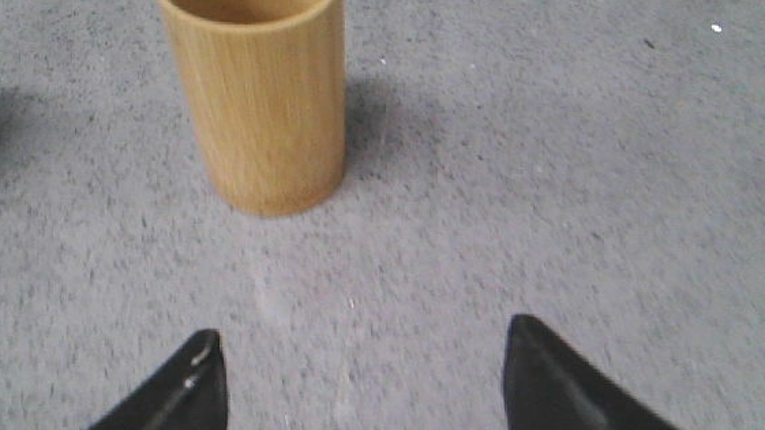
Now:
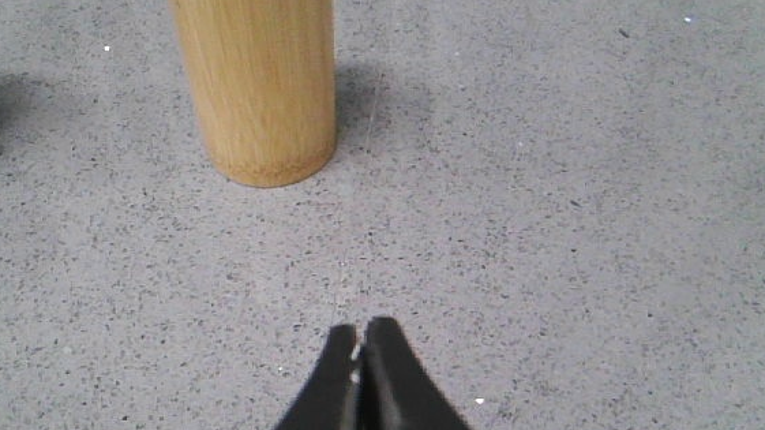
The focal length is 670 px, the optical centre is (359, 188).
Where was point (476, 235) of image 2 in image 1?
[492, 272]
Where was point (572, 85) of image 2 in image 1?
[593, 102]
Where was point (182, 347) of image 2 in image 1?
hidden
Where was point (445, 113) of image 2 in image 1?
[460, 135]
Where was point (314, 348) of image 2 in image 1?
[322, 396]
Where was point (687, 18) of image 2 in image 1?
[717, 27]
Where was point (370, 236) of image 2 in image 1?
[381, 273]
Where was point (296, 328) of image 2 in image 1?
[303, 374]
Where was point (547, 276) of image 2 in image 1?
[567, 319]
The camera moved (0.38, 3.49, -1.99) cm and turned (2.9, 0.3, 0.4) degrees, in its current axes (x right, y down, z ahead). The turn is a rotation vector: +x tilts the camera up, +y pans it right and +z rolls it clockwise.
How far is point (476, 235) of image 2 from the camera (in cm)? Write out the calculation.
In image 1: (492, 272)
Lens distortion: small
Corrected for the turn = (492, 272) rotated by (-2.9, -0.3, -0.4) degrees = (490, 306)
Parallax in y = 306 − 235 = 71 px
Pixels from centre = 306 − 188 = 118 px
Depth = (focal length × move down − pixels from centre × move ahead) ÷ parallax = (670 × 3.49 − 118 × (-1.99)) ÷ 71 = (2338.3 − (-234.82)) ÷ 71 = 2573.12 ÷ 71 = 36.2 cm
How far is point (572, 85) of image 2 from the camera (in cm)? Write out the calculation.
In image 1: (593, 102)
Lens distortion: small
Corrected for the turn = (593, 102) rotated by (-2.9, -0.3, -0.4) degrees = (587, 135)
Parallax in y = 135 − 85 = 50 px
Pixels from centre = 135 − 188 = -53 px
Depth = (focal length × move down − pixels from centre × move ahead) ÷ parallax = (670 × 3.49 − (-53) × (-1.99)) ÷ 50 = (2338.3 − 105.47) ÷ 50 = 2232.83 ÷ 50 = 44.7 cm
